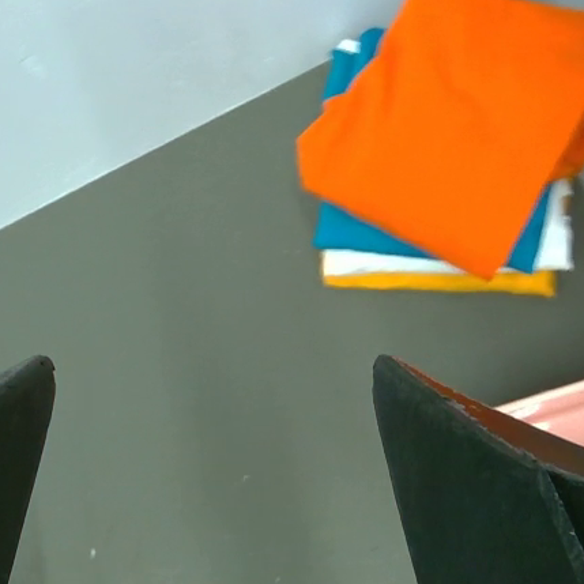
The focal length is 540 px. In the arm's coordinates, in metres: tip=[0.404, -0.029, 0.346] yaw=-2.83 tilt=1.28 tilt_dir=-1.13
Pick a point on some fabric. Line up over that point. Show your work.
Fabric: pixel (339, 229)
Going straight down, the gripper lands at: (374, 460)
Gap right in the picture ≈ 0.001 m
Gap up in the picture ≈ 0.167 m
Picture right, in the arm's axes = (cos(yaw), sin(yaw)) = (cos(-2.83), sin(-2.83)) = (-0.952, -0.307)
Picture up, in the arm's axes = (-sin(yaw), cos(yaw)) = (0.307, -0.952)
Move = gap right × picture right + gap up × picture up = 0.001 × (-0.952, -0.307) + 0.167 × (0.307, -0.952) = (0.050, -0.159) m
Goal = tip + move = (0.404, -0.029) + (0.050, -0.159) = (0.454, -0.188) m
Length of the move = √(0.050² + (-0.159)²) = 0.167 m
Lined up before the move (within 0.02 m)? 0.167 ≥ 0.02, so no
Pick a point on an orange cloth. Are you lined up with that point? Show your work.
Orange cloth: pixel (441, 146)
Going straight down, the gripper lands at: (374, 460)
Gap right in the picture ≈ 0.081 m
Gap up in the picture ≈ 0.188 m
Picture right, in the arm's axes = (cos(yaw), sin(yaw)) = (cos(-2.83), sin(-2.83)) = (-0.952, -0.307)
Picture up, in the arm's axes = (-sin(yaw), cos(yaw)) = (0.307, -0.952)
Move = gap right × picture right + gap up × picture up = 0.081 × (-0.952, -0.307) + 0.188 × (0.307, -0.952) = (-0.019, -0.204) m
Goal = tip + move = (0.404, -0.029) + (-0.019, -0.204) = (0.385, -0.233) m
Length of the move = √((-0.019)² + (-0.204)²) = 0.205 m
Lined up (within 0.02 m)? 0.205 ≥ 0.02, so no
